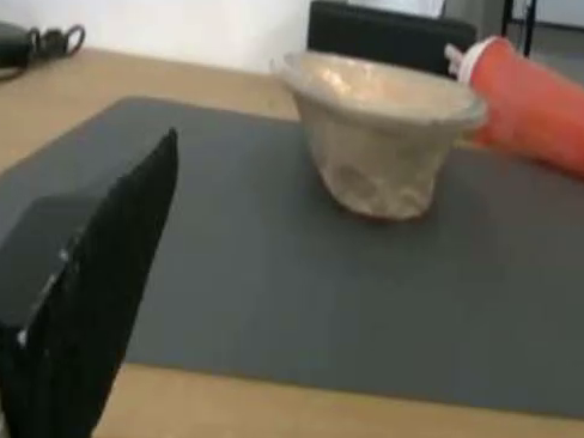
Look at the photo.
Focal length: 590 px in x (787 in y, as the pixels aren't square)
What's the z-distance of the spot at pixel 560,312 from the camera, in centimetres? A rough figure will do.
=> 32 cm
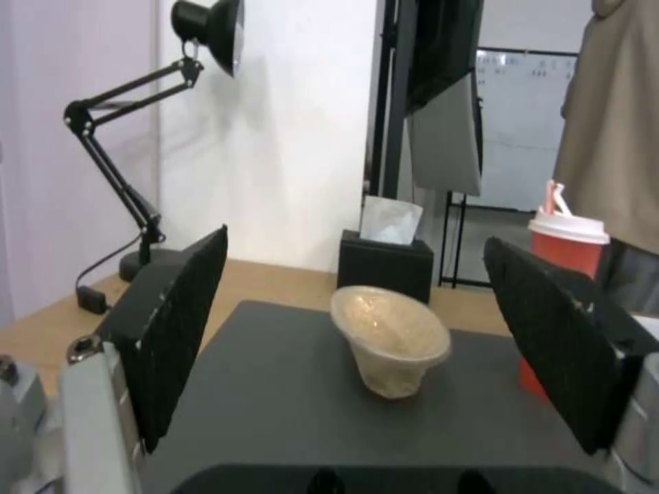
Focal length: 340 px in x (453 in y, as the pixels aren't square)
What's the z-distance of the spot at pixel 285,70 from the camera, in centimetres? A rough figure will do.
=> 81 cm
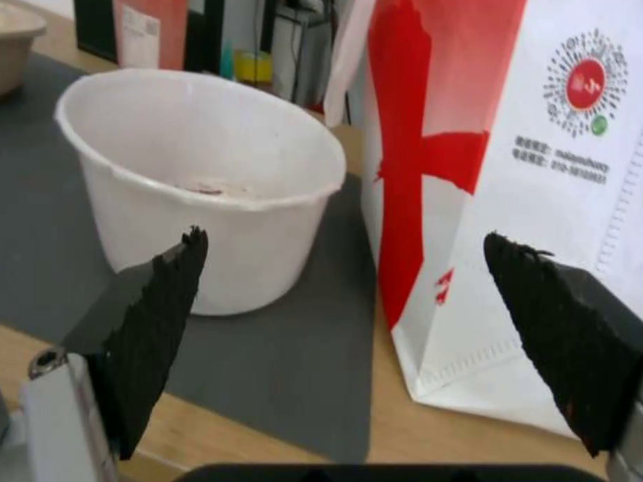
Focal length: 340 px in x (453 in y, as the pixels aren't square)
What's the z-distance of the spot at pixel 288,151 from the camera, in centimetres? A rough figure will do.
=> 39 cm
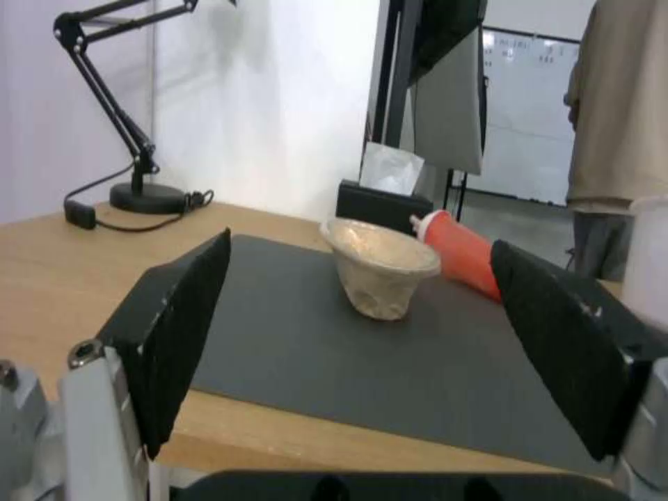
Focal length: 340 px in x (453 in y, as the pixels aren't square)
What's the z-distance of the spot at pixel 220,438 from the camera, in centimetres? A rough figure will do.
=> 24 cm
